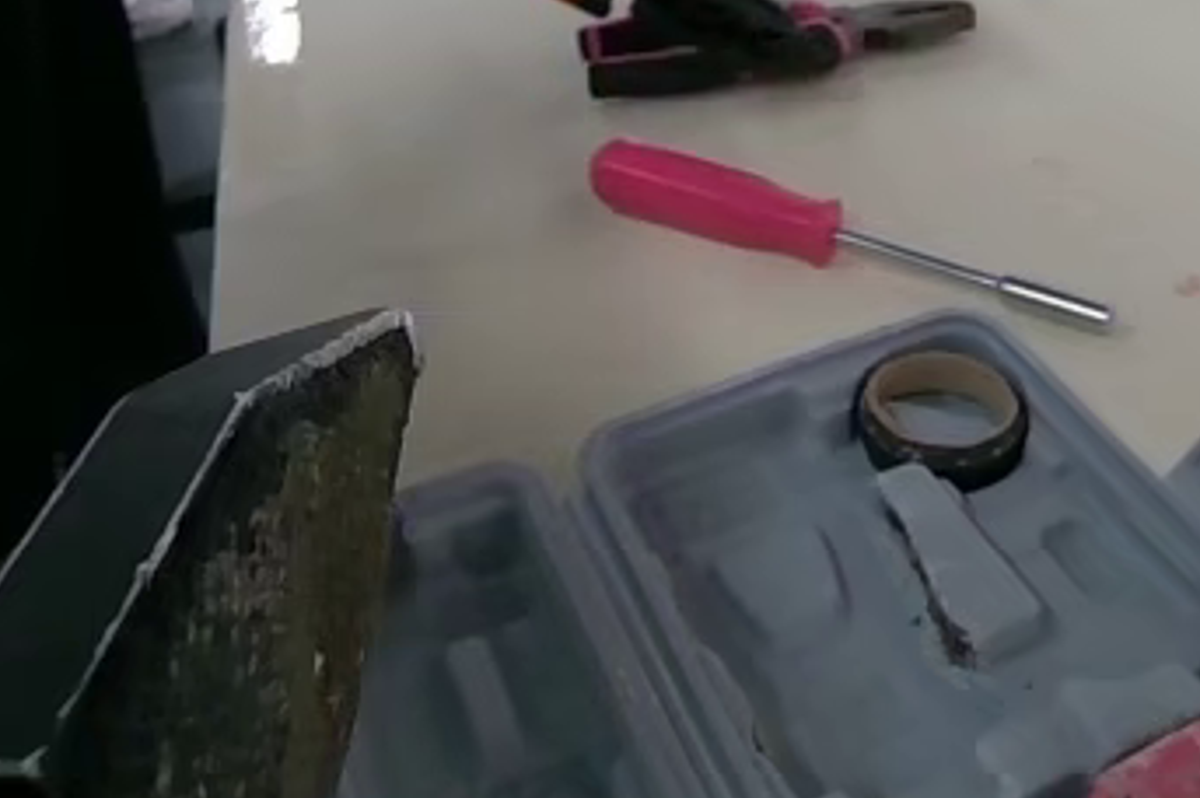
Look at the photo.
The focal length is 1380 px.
Query: Before grasping, the arm should get the tape roll into the image centre. Should the camera yaw left or right?
Result: right
Query: Assuming grippers parked at each side edge of the image and the closer one picks things up, will the left gripper pick up the tape roll?
Result: no
